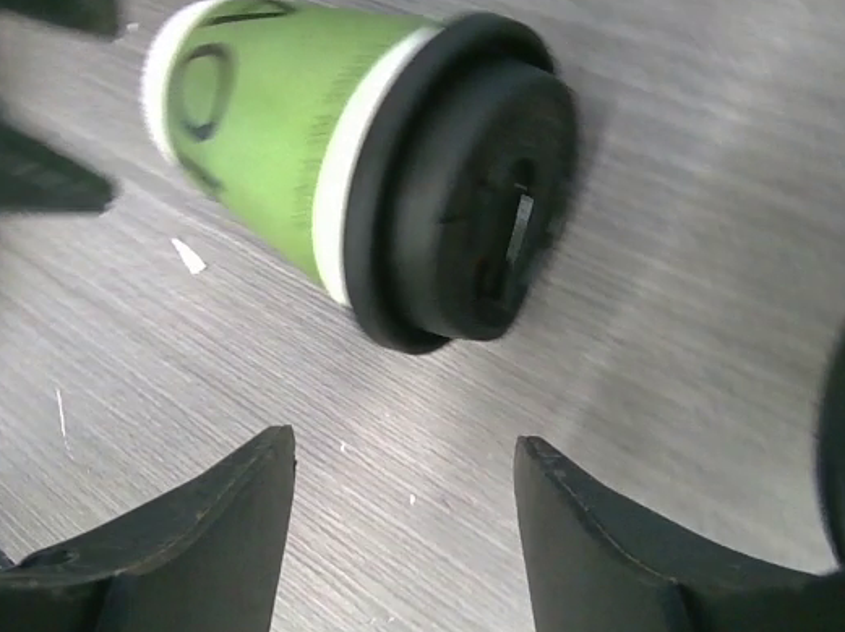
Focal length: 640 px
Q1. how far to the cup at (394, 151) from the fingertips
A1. About 2.7 in.

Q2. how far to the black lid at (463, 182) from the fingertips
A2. About 2.5 in.

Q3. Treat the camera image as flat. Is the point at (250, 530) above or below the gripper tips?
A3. Below.

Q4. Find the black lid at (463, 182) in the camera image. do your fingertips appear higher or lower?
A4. Lower.

